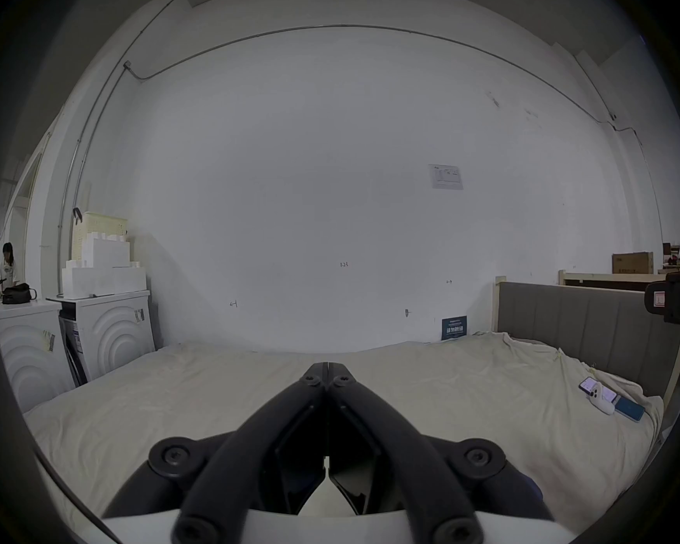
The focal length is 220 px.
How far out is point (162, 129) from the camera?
3.734 feet

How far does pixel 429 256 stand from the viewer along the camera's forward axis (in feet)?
3.921

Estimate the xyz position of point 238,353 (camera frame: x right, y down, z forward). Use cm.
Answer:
(-54.2, 44.1, 105.3)

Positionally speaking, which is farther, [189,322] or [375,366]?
[189,322]

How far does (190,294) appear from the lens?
3.822 feet

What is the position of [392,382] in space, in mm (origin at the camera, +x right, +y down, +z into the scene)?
(201, 412, 744)

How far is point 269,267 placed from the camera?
1.174 meters

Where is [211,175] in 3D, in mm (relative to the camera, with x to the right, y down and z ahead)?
(-813, -620, 1160)

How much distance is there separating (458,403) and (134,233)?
2120 mm

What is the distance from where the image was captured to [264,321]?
3.850 feet

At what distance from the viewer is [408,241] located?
1.191 metres

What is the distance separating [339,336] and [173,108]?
222.3 cm

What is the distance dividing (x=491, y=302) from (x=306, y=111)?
170.5cm

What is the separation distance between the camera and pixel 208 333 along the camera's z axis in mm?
1167

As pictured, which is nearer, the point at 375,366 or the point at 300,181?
the point at 375,366

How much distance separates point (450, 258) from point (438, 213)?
27.4 cm

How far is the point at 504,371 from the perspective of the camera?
0.647 metres

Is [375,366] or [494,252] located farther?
[494,252]

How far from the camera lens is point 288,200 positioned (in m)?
1.172

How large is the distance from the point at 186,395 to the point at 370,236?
1.127 metres

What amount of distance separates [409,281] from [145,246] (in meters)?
1.792
